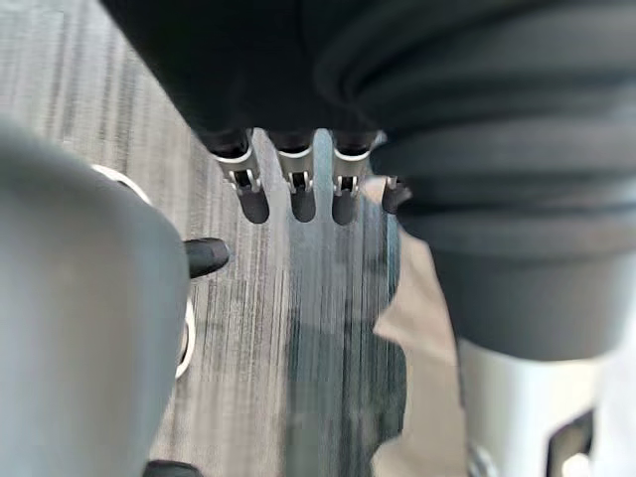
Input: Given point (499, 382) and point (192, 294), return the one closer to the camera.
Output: point (499, 382)
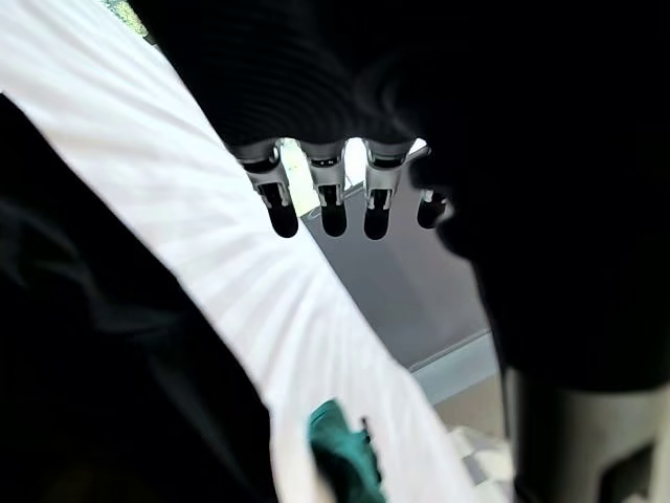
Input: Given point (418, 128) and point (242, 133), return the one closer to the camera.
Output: point (418, 128)
